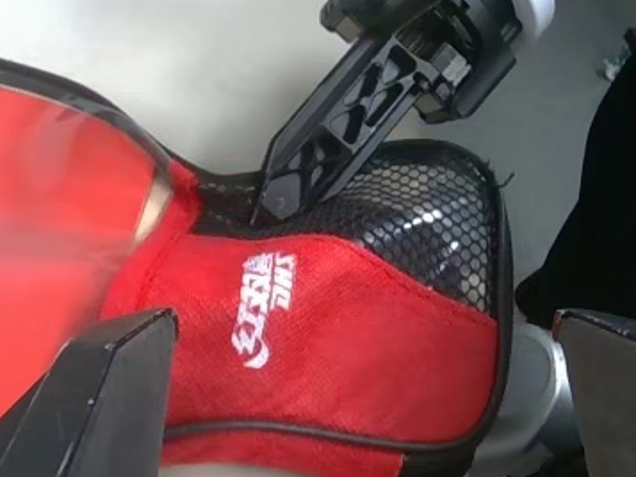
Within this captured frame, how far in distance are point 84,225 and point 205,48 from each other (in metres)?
0.150

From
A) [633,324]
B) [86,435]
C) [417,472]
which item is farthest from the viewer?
[417,472]

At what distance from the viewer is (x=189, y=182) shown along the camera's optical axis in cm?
25.0

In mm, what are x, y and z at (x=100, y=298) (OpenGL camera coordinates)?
(-69, -19, -217)

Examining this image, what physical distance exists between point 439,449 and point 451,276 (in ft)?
0.183

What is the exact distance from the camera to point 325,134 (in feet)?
0.749

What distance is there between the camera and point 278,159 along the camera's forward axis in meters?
0.228

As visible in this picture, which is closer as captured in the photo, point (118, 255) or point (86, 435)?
point (86, 435)

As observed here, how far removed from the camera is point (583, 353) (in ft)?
0.321

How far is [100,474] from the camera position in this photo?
0.218 feet

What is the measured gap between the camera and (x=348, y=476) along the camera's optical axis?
0.203 metres

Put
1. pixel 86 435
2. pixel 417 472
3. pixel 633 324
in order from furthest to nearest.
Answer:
pixel 417 472
pixel 633 324
pixel 86 435

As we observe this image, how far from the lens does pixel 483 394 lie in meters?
0.219

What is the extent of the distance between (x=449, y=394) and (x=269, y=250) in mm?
73

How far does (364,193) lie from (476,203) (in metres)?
0.040

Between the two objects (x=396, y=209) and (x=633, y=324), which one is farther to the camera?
(x=396, y=209)

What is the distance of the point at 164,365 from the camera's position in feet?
0.321

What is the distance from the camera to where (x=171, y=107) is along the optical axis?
1.020 feet

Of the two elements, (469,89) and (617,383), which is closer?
(617,383)

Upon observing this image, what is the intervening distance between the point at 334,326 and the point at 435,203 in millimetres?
58

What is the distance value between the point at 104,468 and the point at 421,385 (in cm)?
15.8

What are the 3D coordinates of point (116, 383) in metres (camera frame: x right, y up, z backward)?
(-0.022, -0.016, -0.074)

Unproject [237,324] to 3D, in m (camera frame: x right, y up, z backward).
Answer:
(-0.024, -0.026, -0.205)
